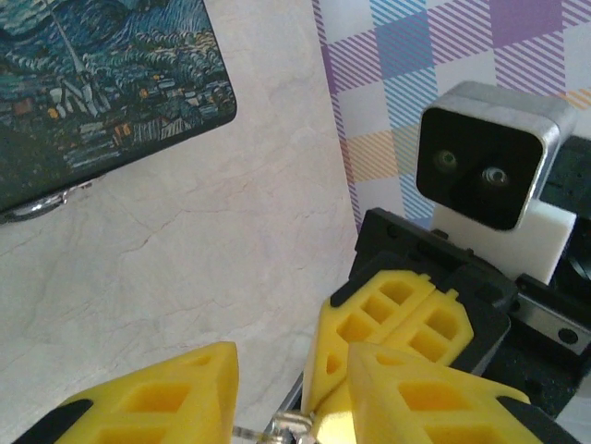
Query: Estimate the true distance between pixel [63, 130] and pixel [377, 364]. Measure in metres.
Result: 0.142 m
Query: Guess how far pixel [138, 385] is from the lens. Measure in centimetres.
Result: 6.9 cm
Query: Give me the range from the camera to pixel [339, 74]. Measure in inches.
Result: 26.6 in
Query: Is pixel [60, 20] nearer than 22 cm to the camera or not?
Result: yes
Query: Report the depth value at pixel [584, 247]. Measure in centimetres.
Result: 16.8 cm
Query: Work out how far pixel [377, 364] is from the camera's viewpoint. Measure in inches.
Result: 3.0 in
